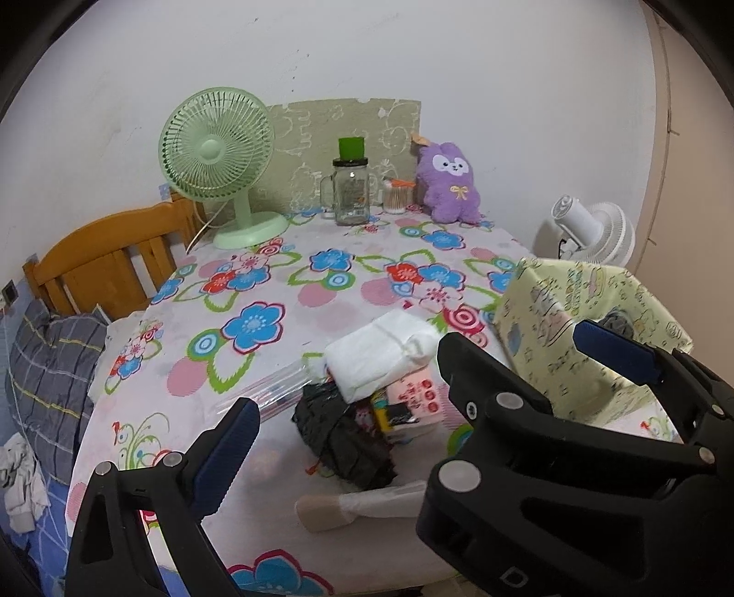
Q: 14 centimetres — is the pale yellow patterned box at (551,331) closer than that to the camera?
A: No.
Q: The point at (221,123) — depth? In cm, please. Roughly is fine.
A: In this image, the depth of the point at (221,123) is roughly 32 centimetres.
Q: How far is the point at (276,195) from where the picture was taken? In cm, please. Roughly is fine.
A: Seen from the camera, the point at (276,195) lies at a depth of 63 centimetres.
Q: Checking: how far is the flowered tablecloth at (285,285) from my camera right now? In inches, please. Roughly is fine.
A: The flowered tablecloth at (285,285) appears at a camera distance of 16 inches.
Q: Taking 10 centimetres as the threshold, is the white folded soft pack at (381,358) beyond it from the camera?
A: Yes.
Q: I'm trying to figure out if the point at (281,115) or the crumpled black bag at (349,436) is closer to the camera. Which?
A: Weighing the point at (281,115) against the crumpled black bag at (349,436) for camera distance, the nearer is the crumpled black bag at (349,436).
